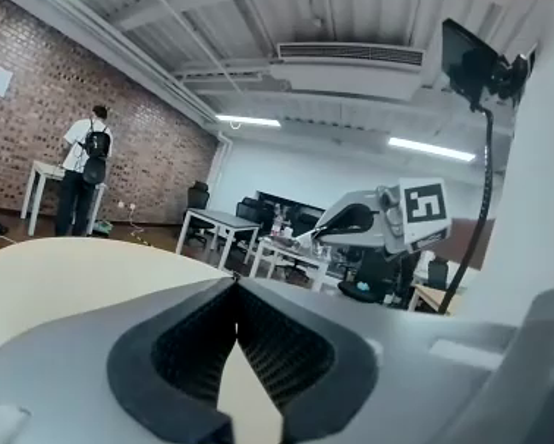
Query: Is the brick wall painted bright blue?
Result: No, the brick wall is reddish-brown.
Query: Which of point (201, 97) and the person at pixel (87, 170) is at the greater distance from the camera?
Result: Point (201, 97) is more distant.
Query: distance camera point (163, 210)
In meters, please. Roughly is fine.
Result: It's 3.1 m away.
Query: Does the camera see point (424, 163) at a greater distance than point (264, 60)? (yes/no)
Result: yes
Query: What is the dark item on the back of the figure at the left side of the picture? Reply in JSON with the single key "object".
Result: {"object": "backpack"}
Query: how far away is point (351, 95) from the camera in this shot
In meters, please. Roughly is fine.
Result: 2.0 m.
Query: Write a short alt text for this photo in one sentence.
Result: A gripper's-eye view of a room with a brick wall, white tables, office chairs, a person standing with their back turned, and another gripper bearing a black-and-white square marker.
